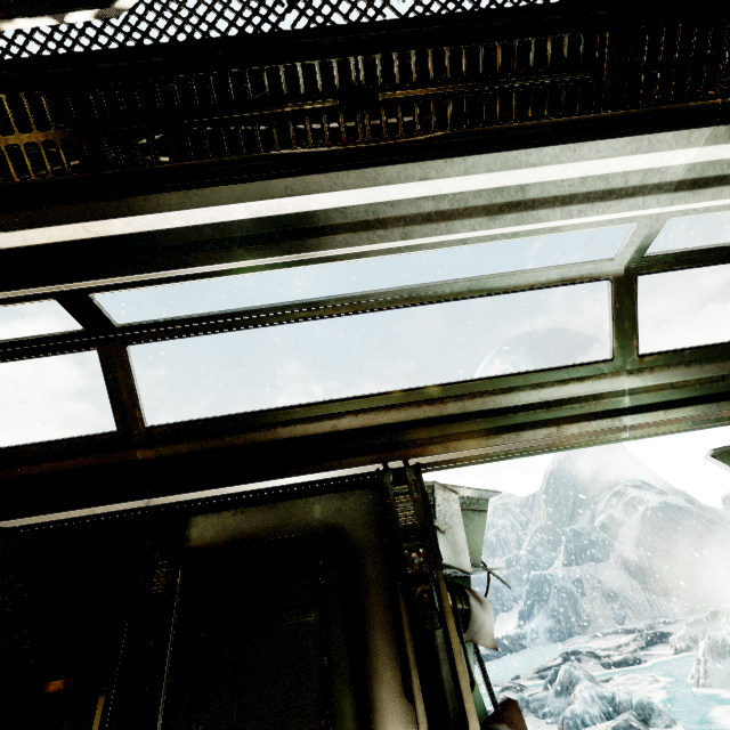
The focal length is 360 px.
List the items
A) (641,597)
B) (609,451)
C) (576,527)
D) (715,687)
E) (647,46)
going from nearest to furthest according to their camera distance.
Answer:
(647,46)
(715,687)
(641,597)
(576,527)
(609,451)

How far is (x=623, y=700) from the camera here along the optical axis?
10.1 m

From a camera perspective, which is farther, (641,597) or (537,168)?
(641,597)

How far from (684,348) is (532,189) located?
5.98 ft

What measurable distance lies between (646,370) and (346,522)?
2.47 m

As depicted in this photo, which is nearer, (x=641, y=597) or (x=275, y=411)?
(x=275, y=411)

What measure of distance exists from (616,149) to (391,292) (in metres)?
1.42

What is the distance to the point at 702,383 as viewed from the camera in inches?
109

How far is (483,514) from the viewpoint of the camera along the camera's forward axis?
3.43m

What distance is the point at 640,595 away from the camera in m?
35.0

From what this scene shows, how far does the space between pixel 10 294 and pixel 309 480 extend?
214 cm

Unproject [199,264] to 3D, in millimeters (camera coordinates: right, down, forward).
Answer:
(-956, -582, 2104)

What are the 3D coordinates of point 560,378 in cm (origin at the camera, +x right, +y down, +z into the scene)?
(144, 10, 269)

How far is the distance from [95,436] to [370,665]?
2.31 meters

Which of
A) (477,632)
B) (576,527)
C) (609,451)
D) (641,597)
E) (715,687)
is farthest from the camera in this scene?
(609,451)

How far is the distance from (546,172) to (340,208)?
1.12 m

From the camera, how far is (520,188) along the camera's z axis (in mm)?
2006

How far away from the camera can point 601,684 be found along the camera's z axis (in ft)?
43.4

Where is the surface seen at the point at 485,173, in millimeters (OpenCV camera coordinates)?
(630, -1000, 1910)

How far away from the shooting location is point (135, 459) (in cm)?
259

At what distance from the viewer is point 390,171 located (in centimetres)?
183

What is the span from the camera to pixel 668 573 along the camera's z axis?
3562cm

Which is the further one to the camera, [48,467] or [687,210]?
[48,467]
